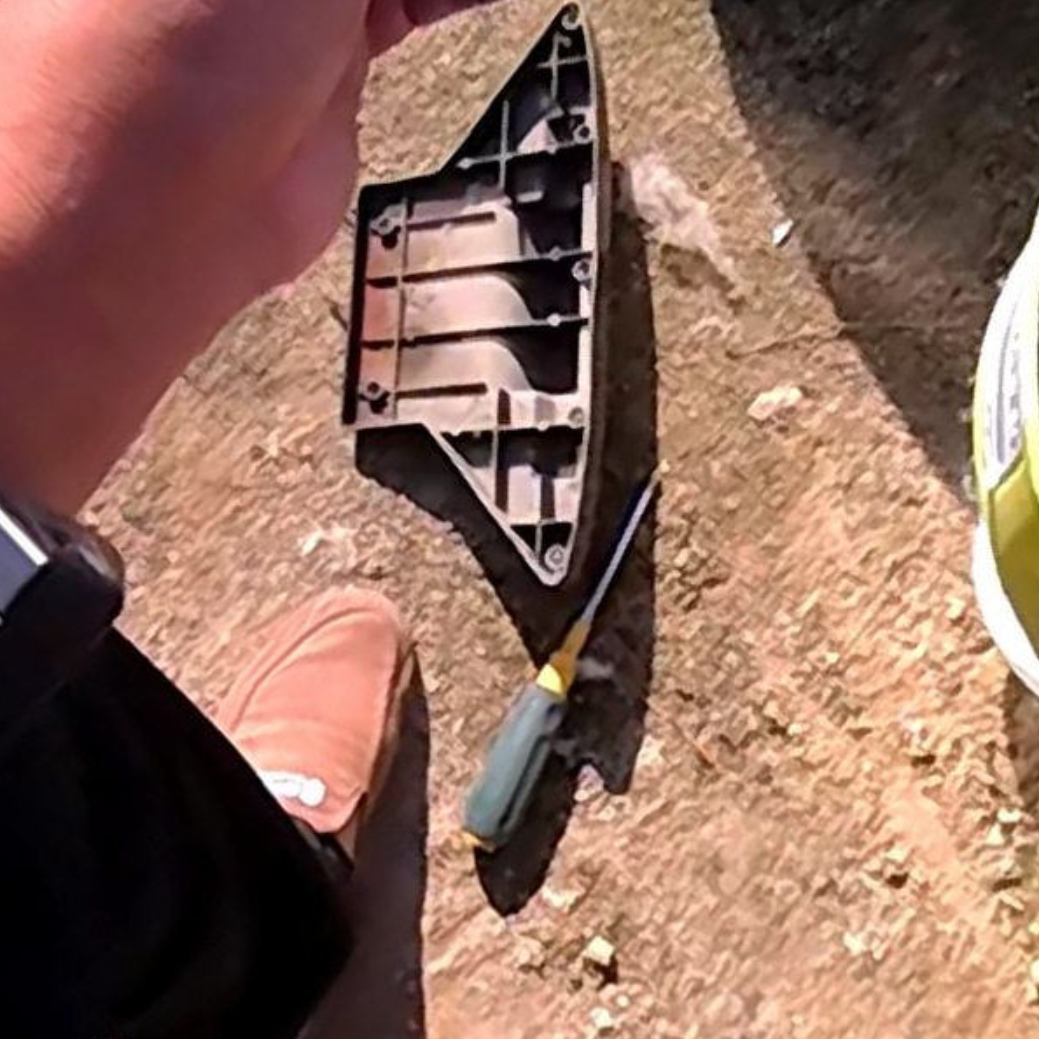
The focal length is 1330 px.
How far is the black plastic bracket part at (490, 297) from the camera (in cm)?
78.8
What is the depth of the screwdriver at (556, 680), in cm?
74.9
